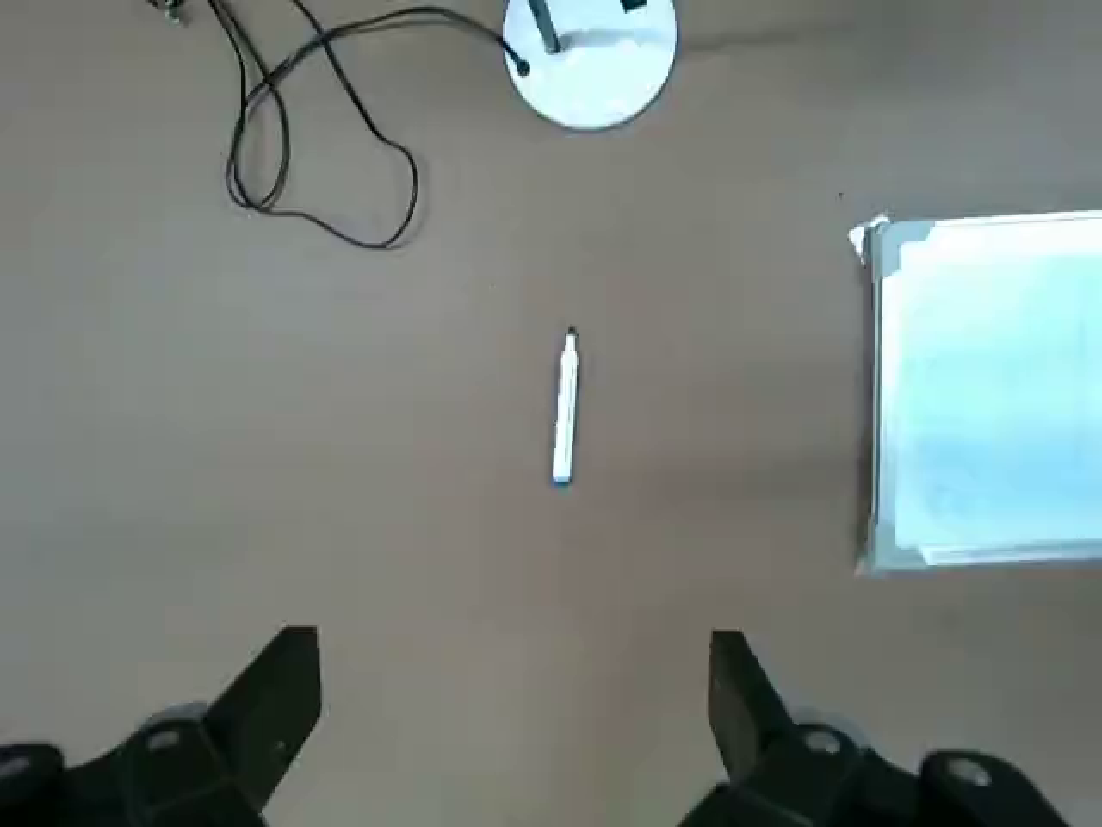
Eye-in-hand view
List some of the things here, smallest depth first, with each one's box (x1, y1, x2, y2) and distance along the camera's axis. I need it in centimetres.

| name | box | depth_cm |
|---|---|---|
| white round base | [503, 0, 677, 131] | 53.5 |
| black cable | [207, 0, 529, 250] | 55.5 |
| white marker pen | [553, 327, 579, 486] | 57.6 |

